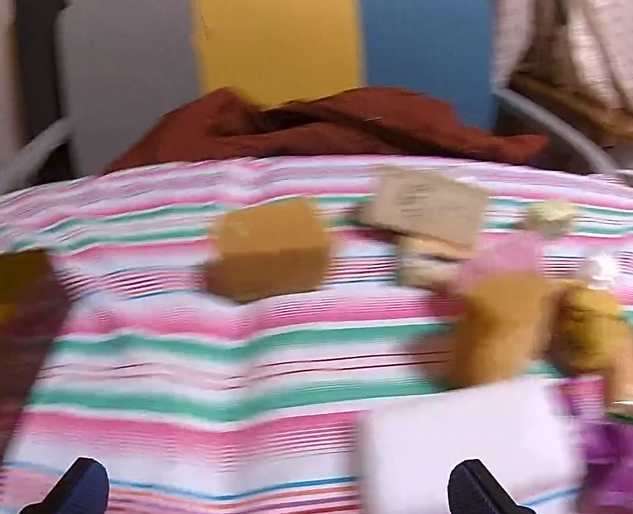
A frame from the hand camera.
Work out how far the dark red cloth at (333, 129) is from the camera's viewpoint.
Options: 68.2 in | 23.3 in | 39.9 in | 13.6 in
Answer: 23.3 in
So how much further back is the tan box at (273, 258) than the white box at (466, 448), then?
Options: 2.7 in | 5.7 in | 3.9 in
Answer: 3.9 in
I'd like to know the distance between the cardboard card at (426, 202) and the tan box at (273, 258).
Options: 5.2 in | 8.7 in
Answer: 5.2 in
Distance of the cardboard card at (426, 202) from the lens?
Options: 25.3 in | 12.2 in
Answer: 12.2 in
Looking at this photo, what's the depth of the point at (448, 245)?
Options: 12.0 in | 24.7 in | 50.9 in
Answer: 12.0 in
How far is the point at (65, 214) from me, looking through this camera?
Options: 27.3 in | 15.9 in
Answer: 15.9 in
